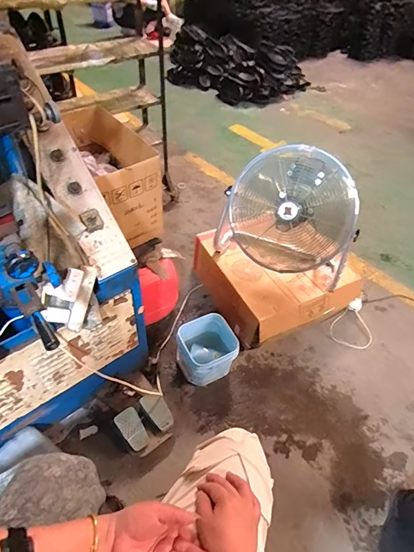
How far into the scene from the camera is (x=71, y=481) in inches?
28.42

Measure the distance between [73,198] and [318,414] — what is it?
1212mm

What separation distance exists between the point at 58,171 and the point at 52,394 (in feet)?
2.261

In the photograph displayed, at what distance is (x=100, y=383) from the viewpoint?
4.473ft

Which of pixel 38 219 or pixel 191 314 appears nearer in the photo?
pixel 38 219

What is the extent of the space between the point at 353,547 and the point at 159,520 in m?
1.024

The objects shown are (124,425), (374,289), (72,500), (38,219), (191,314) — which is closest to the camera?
(72,500)

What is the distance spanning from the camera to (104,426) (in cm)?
137.3

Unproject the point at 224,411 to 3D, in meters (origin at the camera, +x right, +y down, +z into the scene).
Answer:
(0.067, 0.525, 1.429)

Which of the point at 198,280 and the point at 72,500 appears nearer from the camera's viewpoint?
the point at 72,500

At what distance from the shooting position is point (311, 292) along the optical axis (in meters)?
1.632

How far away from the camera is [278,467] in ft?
4.378

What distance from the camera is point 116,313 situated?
1.148m

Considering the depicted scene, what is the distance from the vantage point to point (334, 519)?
1.220 m

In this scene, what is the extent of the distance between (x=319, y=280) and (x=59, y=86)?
1640 millimetres

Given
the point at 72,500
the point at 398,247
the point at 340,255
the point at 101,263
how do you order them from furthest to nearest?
1. the point at 398,247
2. the point at 340,255
3. the point at 101,263
4. the point at 72,500

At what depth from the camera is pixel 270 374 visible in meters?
1.581

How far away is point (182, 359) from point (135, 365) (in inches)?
8.00

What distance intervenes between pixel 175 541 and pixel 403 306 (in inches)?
68.97

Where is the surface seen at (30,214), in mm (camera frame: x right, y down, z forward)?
(-445, -155, 931)

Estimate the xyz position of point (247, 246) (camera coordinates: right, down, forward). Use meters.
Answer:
(0.189, -0.139, 1.710)

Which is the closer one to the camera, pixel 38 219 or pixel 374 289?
pixel 38 219

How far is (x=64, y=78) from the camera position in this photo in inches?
73.23
